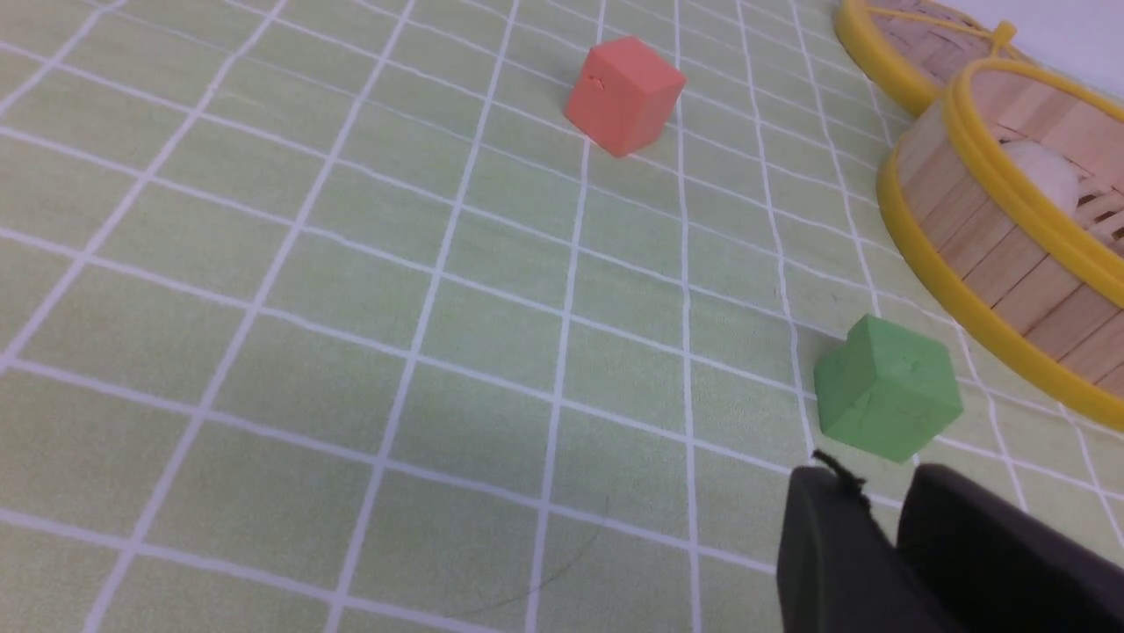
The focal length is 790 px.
what sideways direction should the basket seen at [1016, 265] move in to be centred in the image horizontally?
left
In terms of width, is the green cube seen at [888, 392] larger than 8.3 cm? (yes/no)
no
Assuming the basket seen at [1016, 265] stays put, should the green cube seen at [888, 392] be carried down or up in the picture to reach it?
up
Does the green cube seen at [888, 392] have to shift right or left so it's in the horizontal middle of the photo?
left
